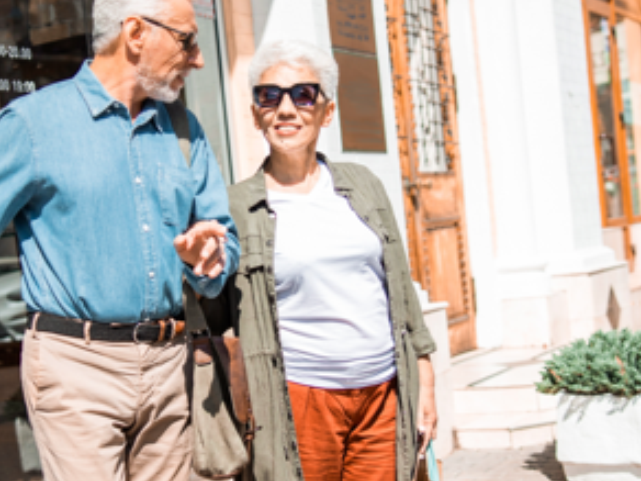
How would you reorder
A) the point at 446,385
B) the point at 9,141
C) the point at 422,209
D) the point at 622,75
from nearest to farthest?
the point at 9,141, the point at 446,385, the point at 422,209, the point at 622,75

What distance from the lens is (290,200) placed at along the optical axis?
3252 millimetres

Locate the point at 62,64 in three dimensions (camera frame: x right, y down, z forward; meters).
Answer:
(-1.17, -0.80, 5.08)

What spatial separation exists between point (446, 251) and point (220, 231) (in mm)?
6352

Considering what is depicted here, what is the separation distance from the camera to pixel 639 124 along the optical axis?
46.9 ft

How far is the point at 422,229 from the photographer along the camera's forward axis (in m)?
8.22

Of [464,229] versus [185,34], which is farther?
[464,229]

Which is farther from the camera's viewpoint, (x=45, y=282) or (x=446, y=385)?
(x=446, y=385)

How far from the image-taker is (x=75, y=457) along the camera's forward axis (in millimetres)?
2430

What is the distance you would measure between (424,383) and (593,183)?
7.27 m

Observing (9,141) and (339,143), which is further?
(339,143)

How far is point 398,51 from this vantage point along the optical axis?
8.23 m

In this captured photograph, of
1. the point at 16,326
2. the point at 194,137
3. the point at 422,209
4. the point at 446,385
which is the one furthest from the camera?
the point at 422,209

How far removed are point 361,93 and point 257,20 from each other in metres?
0.87

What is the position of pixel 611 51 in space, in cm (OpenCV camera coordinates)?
(320, -208, 1272)

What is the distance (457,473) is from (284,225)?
3.37 m

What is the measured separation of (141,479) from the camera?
2586 mm

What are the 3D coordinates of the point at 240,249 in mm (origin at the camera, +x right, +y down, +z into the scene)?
(-217, 24, 3036)

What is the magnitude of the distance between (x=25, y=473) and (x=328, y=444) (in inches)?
93.5

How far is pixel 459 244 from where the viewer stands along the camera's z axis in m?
8.95

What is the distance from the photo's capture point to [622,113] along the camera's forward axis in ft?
43.5

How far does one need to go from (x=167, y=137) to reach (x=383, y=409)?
1.10m

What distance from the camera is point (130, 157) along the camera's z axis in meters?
2.56
